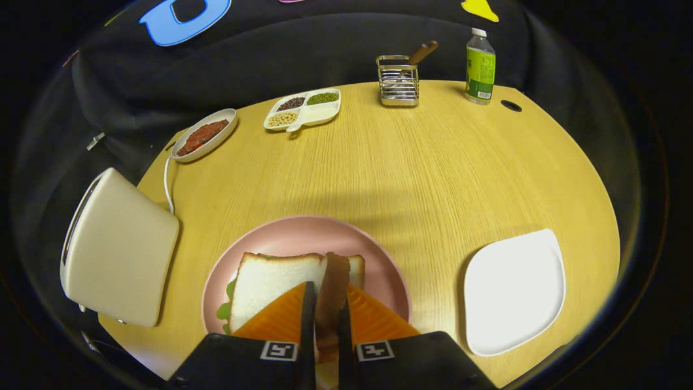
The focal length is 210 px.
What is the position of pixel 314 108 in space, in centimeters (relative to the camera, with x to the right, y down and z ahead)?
(-6.0, -19.6, 38.9)

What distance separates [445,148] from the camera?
280mm

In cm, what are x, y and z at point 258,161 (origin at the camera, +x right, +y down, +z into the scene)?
(-14.8, -6.6, 33.8)

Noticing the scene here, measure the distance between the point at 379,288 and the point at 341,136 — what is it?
0.265 metres

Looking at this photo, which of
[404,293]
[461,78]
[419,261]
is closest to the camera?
[404,293]

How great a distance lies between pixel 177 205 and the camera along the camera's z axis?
0.314 metres

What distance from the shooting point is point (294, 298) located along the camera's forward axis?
0.378ft

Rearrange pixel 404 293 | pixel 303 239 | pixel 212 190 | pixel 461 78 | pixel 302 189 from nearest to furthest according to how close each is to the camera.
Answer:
pixel 404 293
pixel 303 239
pixel 302 189
pixel 212 190
pixel 461 78

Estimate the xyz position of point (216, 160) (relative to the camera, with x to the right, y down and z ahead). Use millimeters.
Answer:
(-259, -83, 372)

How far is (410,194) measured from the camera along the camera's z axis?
0.243 meters

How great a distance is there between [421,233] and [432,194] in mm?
59

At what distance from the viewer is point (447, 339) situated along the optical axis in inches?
2.42

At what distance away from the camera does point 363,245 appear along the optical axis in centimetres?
19.7

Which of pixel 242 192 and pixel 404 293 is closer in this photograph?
pixel 404 293

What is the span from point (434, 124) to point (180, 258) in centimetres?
47.2

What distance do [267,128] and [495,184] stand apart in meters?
0.398

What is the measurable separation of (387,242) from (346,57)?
516mm

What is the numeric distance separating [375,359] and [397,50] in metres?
0.628

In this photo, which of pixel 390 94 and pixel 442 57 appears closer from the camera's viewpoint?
pixel 390 94

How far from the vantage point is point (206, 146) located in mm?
376

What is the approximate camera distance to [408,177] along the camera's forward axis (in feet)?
0.854

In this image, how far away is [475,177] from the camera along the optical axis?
0.238 m
